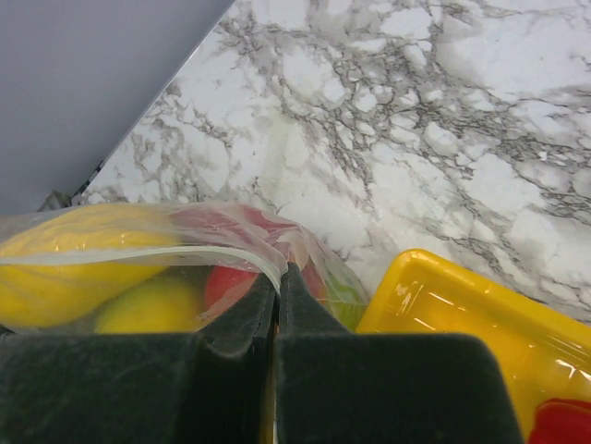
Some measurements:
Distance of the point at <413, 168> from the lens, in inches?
13.4in
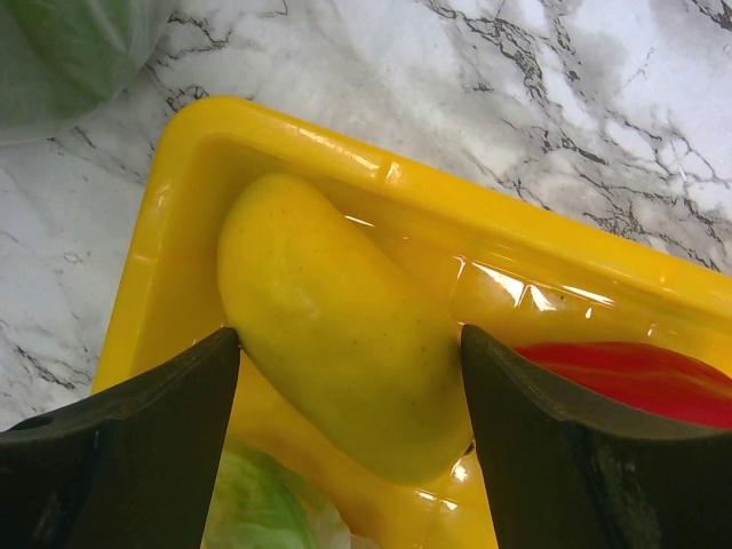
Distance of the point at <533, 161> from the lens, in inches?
7.1in
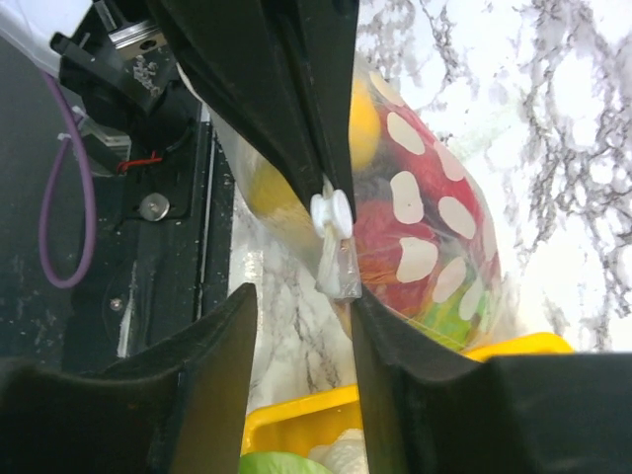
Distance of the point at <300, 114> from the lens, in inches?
4.3in
